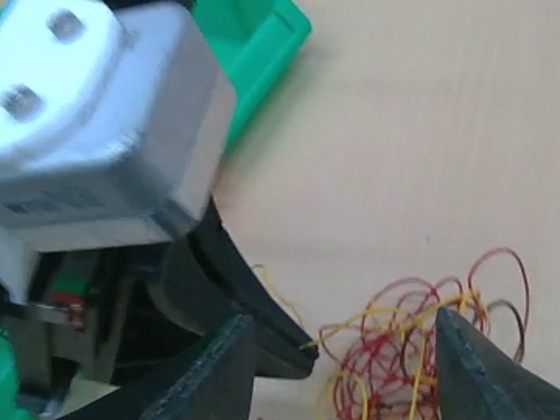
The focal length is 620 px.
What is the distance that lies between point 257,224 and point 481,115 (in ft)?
0.529

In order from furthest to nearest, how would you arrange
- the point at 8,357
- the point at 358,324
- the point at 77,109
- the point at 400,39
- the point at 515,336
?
the point at 400,39 → the point at 8,357 → the point at 358,324 → the point at 515,336 → the point at 77,109

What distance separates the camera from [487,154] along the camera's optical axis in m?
0.374

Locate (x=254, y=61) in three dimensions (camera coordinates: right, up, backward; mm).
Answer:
(-16, 97, -416)

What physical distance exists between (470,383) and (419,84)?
1.157 feet

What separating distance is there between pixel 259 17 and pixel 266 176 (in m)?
0.118

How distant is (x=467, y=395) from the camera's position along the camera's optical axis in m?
0.097

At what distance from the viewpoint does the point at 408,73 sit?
430 mm

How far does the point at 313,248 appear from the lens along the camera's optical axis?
0.376 m

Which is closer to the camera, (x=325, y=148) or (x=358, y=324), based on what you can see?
(x=358, y=324)

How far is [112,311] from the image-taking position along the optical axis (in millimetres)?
181

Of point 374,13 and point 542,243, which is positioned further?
point 374,13

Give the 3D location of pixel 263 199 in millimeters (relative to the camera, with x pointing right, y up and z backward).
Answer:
(-10, 6, -407)

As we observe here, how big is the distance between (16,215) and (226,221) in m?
0.261

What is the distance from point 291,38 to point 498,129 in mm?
153

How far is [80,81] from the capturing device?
0.124m

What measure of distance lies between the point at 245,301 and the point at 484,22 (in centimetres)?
31.3

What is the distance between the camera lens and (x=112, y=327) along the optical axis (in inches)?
7.33

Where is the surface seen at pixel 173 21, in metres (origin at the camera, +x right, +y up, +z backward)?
(-0.021, 0.038, -0.129)

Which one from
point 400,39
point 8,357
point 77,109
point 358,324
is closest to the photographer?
point 77,109

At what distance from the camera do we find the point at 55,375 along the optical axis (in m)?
0.206

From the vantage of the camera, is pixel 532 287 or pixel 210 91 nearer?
pixel 210 91

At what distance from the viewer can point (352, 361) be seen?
327mm
